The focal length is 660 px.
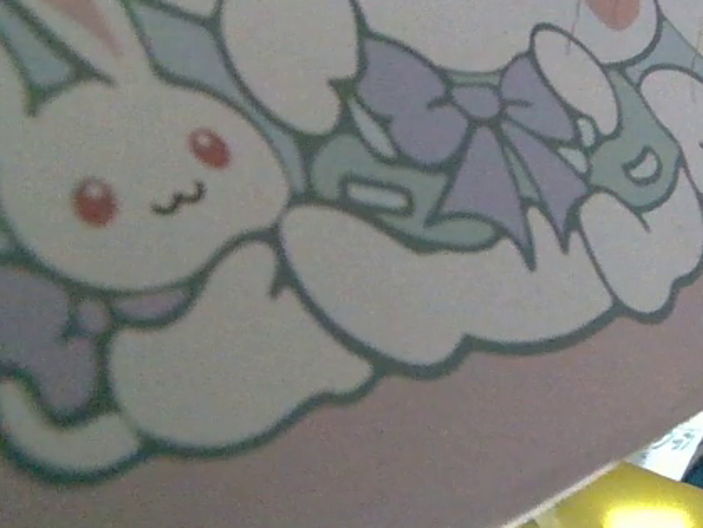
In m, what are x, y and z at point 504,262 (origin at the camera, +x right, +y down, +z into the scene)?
(0.014, 0.000, 0.059)

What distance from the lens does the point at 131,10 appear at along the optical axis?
50mm

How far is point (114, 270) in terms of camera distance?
47mm

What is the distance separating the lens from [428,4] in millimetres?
60

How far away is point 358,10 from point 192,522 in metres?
0.043

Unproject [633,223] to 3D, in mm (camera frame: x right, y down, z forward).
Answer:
(30, -4, 66)

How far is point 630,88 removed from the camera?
69 millimetres

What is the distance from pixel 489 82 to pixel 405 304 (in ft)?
0.078

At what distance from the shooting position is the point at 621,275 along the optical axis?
0.211 feet

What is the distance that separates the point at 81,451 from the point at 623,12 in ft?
0.224

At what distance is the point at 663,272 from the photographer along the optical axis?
0.219 feet

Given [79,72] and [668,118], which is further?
[668,118]

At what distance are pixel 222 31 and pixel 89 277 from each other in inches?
0.85

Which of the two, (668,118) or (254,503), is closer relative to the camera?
(254,503)

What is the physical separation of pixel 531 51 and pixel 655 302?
0.096 ft

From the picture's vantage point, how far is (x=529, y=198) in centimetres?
6.2

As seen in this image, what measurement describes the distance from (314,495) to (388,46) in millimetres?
38

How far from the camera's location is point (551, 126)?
0.064 m

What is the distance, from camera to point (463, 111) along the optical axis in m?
0.060

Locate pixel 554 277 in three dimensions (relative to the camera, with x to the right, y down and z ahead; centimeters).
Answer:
(1.9, 0.1, 6.1)
